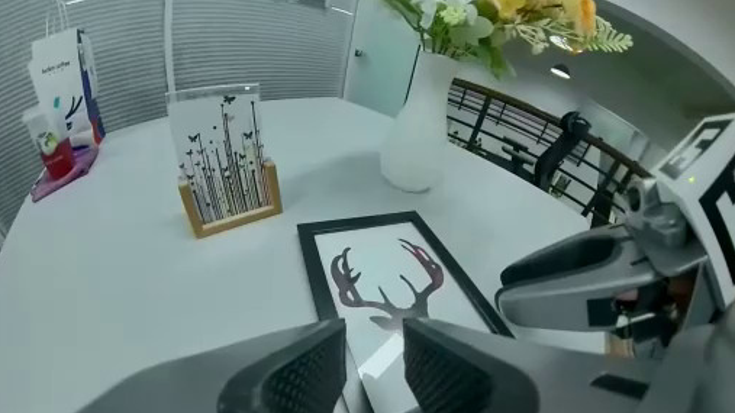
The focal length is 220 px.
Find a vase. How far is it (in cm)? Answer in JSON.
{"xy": [418, 141], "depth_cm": 29.6}
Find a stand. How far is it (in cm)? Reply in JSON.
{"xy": [226, 177], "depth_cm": 20.2}
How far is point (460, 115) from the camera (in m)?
3.074
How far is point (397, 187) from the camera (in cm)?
35.4
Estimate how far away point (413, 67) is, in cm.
201.0
